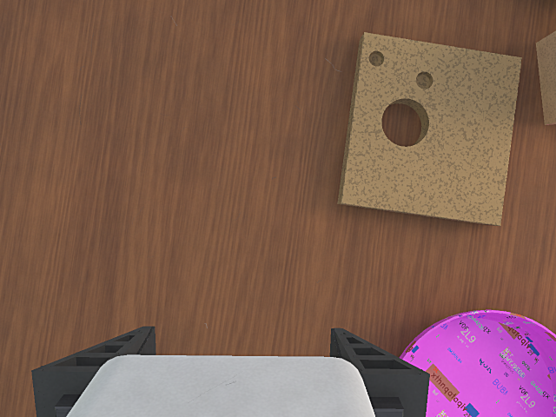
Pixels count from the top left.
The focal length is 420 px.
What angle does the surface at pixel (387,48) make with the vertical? 90 deg
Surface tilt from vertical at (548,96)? 0 deg
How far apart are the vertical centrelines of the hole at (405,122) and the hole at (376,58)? 2 inches
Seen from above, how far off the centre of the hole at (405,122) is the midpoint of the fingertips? 6 inches
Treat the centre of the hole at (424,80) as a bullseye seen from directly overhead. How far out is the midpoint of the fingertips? 8 inches
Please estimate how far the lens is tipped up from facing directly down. 3 deg
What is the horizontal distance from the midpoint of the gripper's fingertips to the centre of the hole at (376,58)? 7 inches
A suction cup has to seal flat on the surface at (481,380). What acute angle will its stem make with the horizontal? 90 deg
